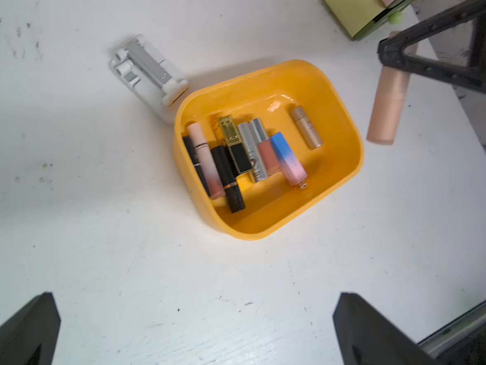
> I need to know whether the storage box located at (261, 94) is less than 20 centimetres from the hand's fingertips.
No.
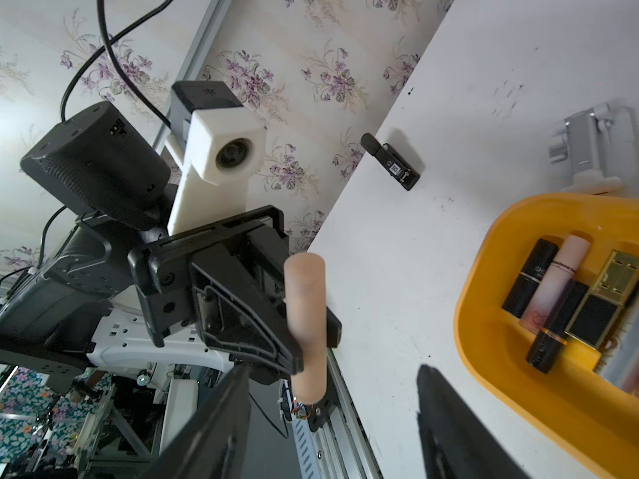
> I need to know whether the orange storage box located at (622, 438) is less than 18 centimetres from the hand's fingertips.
No.
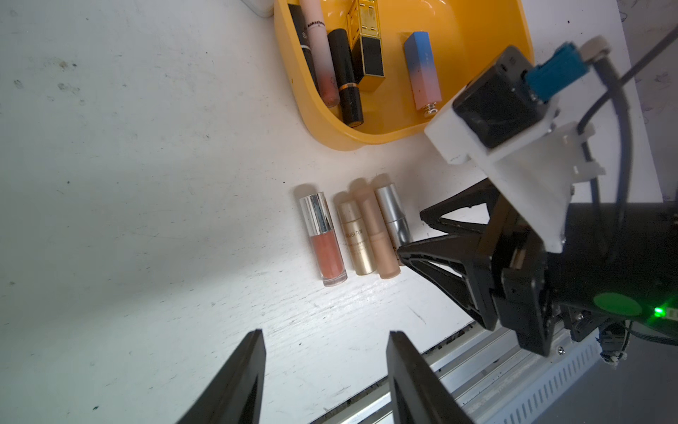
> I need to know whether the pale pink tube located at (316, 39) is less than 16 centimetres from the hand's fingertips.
No.
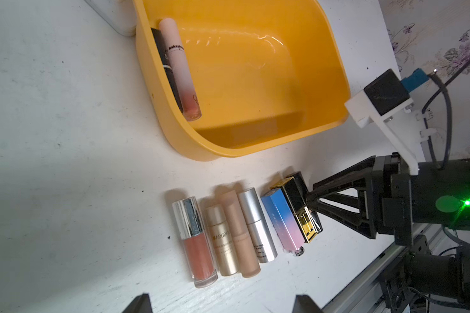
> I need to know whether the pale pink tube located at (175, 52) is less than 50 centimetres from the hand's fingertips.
Yes.
